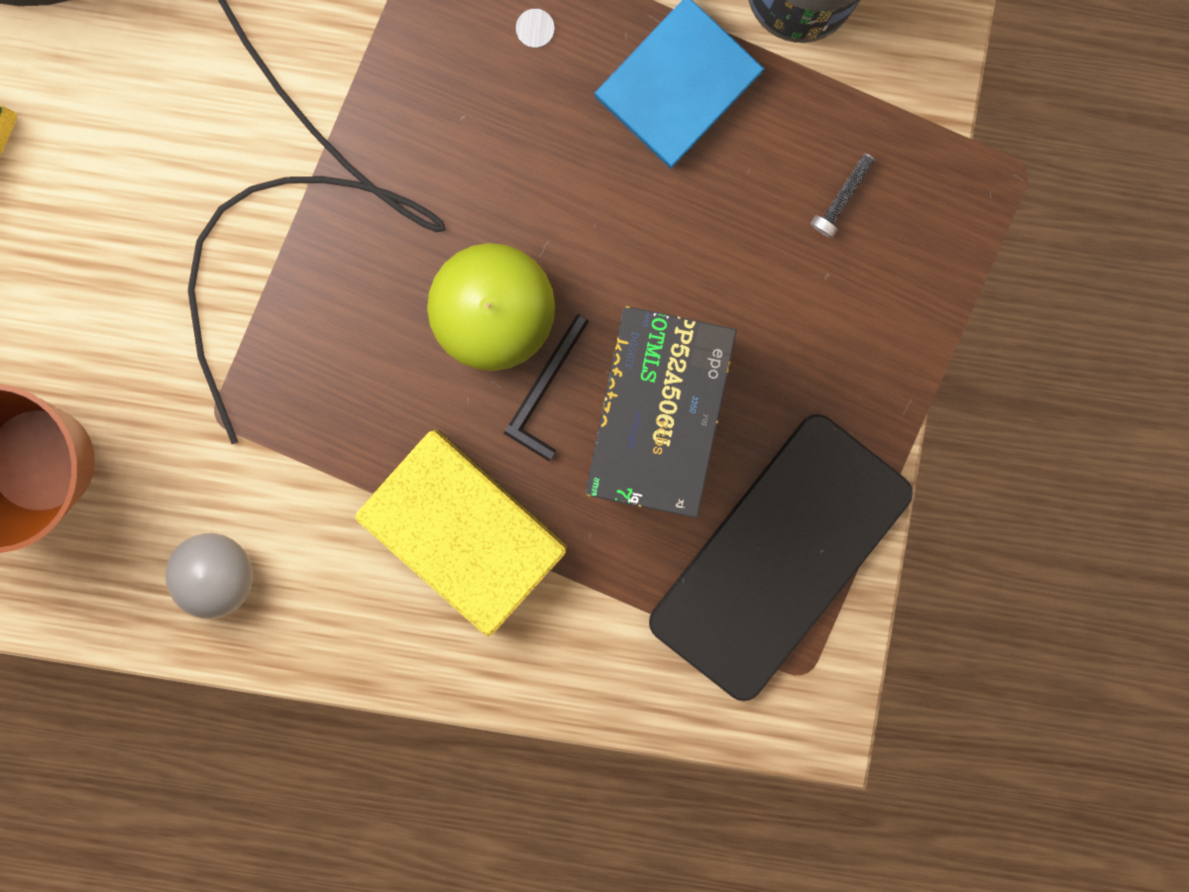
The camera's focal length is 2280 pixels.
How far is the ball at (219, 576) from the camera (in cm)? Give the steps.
Actual span ~ 4.7 cm
Edge pixels: (165, 576), (252, 576)
Span in the image = 252 - 165 = 87 px
Distance = focal length * actual span / span in the image = 2280 * 4.7 / 87 = 123.2 cm
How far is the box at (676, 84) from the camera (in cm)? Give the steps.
Actual span ~ 7.6 cm
Edge pixels: (632, 131), (726, 32)
Span in the image = sqrt((726 - 632)**2 + (131 - 32)**2) = 137 px
Distance = focal length * actual span / span in the image = 2280 * 7.6 / 137 = 126.5 cm
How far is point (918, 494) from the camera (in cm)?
200.4
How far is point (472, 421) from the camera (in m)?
1.300
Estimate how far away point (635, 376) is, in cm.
115.7
